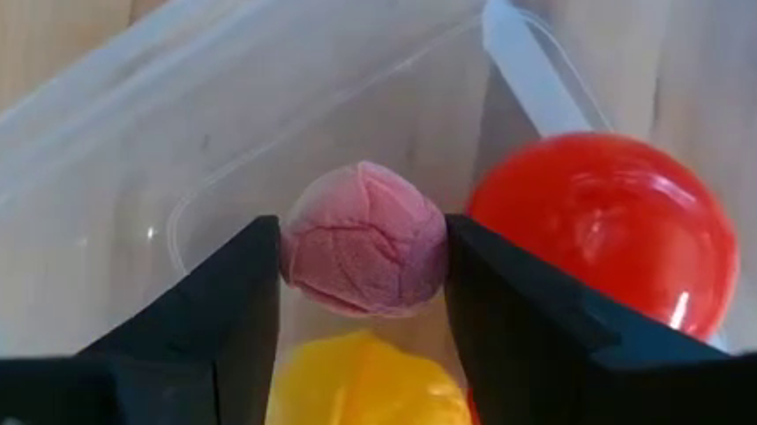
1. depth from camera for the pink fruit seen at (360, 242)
3.9 inches
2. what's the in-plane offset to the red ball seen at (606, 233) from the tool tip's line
1.8 inches to the right, 0.1 inches up
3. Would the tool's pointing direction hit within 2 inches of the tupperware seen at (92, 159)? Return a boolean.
false
